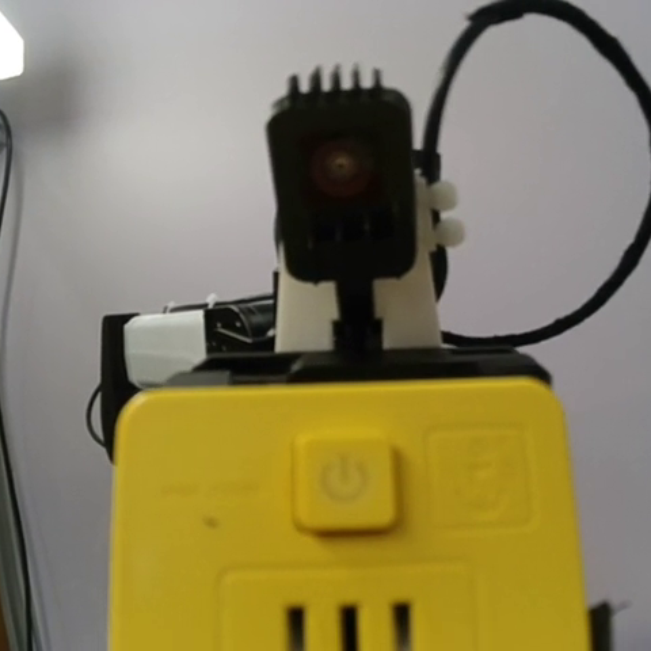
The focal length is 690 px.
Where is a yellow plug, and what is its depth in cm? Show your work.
Location: (360, 516)
Edges: (114, 514), (574, 514)
Apparent size = 574 - 114 = 460 px
Physical size ≈ 5.8 cm
Distance = focal length * physical size / apparent size = 690 * 5.8 / 460 = 8.7 cm
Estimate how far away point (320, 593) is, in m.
0.079
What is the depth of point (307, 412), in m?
0.087
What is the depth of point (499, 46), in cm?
80.3
